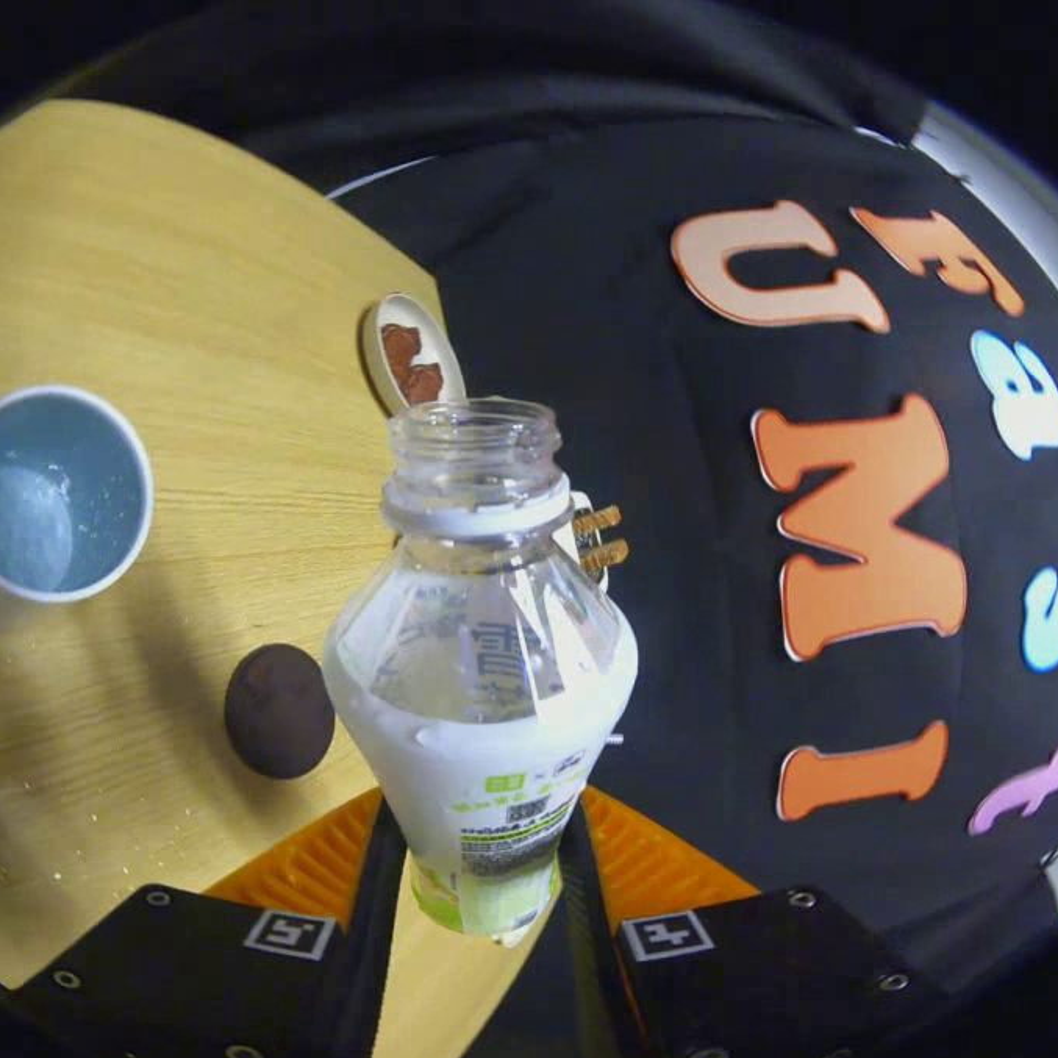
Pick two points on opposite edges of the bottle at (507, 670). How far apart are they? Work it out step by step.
Actual size ≈ 5.4 cm
Endpoints: (336, 621), (625, 705)
Size in the image = √((625 - 336)² + (705 - 621)²) = 301 px
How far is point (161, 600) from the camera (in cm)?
26.2
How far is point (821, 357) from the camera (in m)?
0.528
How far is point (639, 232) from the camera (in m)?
0.606
